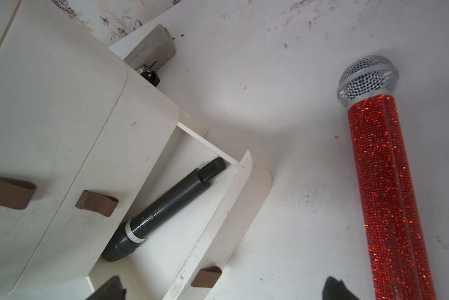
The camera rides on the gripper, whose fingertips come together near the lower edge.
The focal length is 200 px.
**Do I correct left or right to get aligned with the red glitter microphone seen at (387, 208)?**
Right.

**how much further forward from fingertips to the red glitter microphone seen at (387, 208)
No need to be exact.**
8 centimeters.

